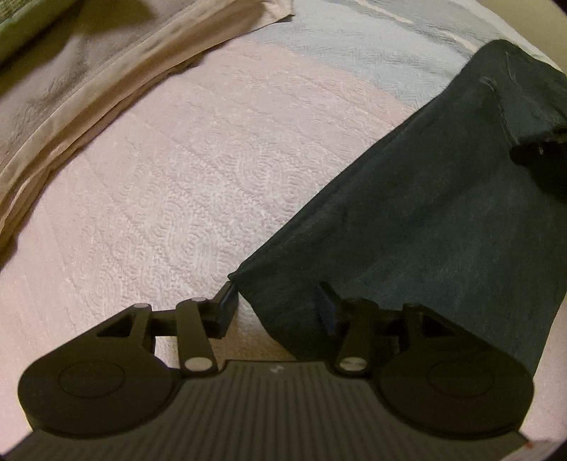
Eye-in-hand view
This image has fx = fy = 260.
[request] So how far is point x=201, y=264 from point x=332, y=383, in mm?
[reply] 120 millimetres
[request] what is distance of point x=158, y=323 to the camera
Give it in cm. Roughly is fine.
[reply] 9 centimetres
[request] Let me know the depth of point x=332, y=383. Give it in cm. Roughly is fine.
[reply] 6 centimetres
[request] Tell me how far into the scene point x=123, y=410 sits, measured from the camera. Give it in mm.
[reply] 41 millimetres
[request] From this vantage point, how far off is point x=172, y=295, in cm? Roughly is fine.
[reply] 15 centimetres
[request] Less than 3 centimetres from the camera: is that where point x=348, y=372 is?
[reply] No
